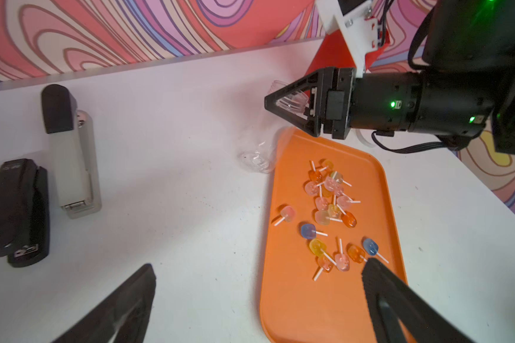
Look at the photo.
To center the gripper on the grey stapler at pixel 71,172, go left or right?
left
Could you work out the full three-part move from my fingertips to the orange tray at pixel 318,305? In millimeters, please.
right: 88 / down: 181 / forward: 88
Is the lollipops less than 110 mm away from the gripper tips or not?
No.
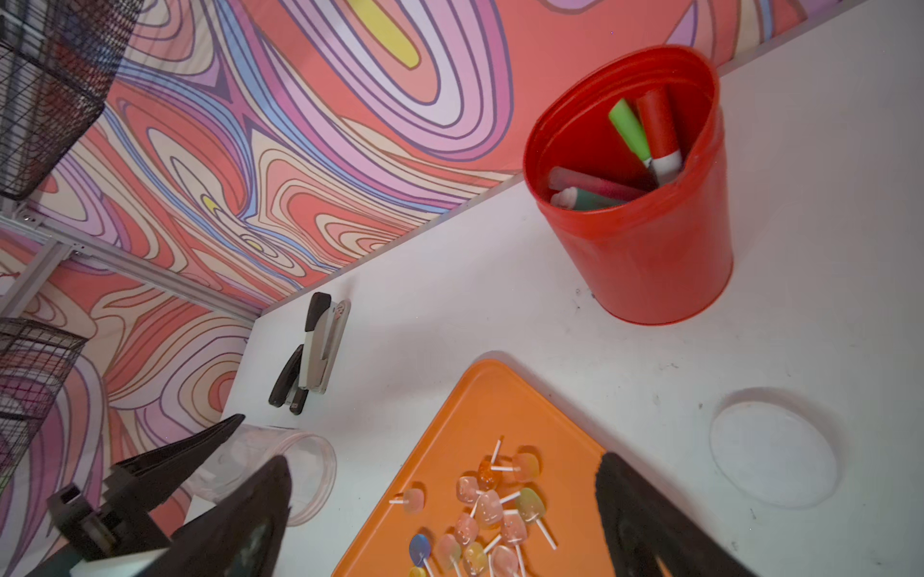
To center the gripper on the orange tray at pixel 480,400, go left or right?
right
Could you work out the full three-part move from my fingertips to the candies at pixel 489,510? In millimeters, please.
right: 35 / down: 189 / forward: 102
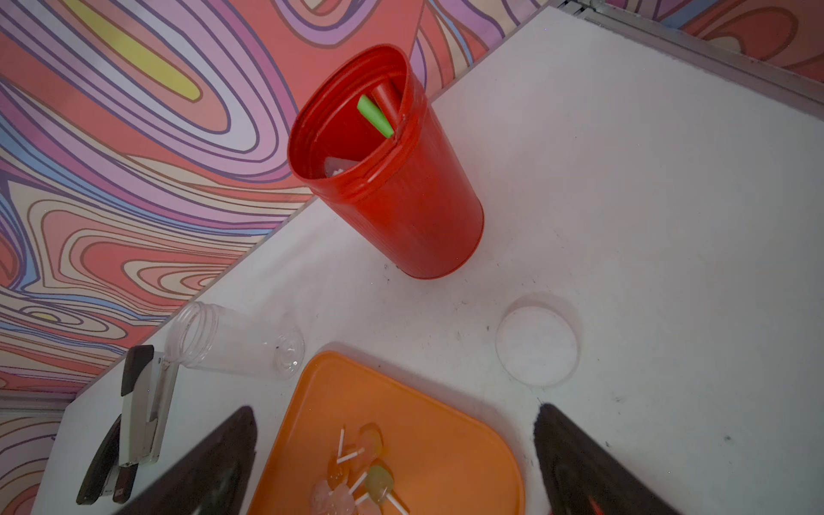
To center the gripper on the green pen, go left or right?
left
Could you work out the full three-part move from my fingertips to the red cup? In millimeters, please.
left: 5 / up: 48 / forward: 120
